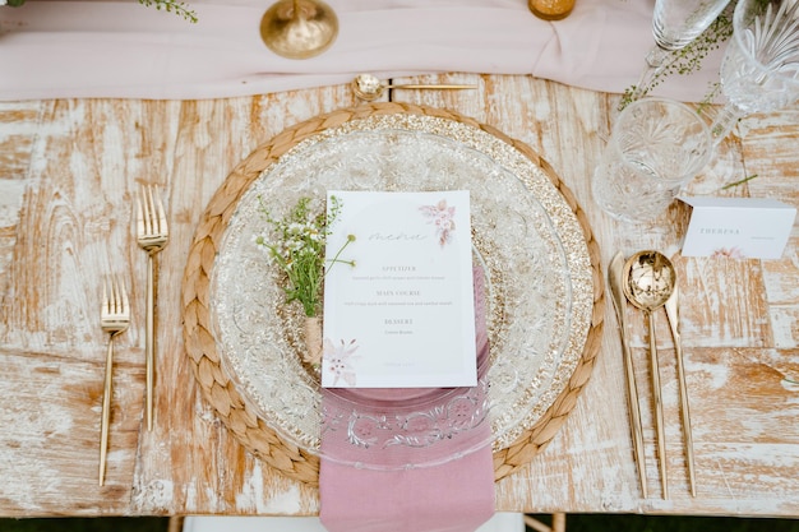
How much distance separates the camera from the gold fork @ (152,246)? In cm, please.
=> 80.4
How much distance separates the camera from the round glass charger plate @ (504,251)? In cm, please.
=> 78.8
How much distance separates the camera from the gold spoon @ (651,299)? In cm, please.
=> 79.3
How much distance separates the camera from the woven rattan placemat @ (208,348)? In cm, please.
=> 75.7
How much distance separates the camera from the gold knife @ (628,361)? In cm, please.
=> 77.6
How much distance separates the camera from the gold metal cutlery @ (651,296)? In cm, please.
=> 79.3
